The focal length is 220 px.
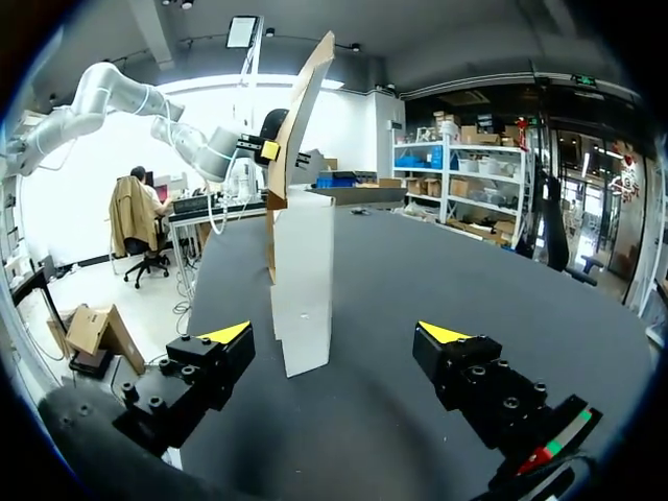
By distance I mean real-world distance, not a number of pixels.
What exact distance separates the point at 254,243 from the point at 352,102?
3907 millimetres

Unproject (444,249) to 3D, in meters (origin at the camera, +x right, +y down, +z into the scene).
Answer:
(0.251, -0.002, 0.471)

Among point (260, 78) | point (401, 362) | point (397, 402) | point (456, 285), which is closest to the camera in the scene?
point (397, 402)

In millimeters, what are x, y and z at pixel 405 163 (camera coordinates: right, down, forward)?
(1160, -1477, 3376)

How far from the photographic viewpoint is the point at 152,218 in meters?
1.651

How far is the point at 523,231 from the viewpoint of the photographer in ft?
6.185

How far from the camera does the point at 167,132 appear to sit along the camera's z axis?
473 millimetres

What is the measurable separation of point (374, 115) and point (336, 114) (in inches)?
26.36

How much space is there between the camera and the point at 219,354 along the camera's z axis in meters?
0.074

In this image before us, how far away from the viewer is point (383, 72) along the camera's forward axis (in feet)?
9.105

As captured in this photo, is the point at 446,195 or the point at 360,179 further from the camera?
the point at 360,179

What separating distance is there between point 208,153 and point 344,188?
5.601 feet

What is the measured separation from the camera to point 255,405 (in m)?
0.129

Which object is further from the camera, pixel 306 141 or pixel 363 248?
pixel 306 141

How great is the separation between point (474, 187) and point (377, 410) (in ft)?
9.967

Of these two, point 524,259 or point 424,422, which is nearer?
point 424,422

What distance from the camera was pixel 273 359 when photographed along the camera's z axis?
0.588 feet

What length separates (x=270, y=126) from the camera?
328 millimetres

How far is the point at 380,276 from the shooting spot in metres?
0.347

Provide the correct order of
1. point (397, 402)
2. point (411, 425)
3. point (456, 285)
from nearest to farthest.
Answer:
point (411, 425) < point (397, 402) < point (456, 285)

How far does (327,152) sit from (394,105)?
1637 millimetres

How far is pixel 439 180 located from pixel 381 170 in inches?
45.75

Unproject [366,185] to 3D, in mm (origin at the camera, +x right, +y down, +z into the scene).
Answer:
(375, -817, 2636)
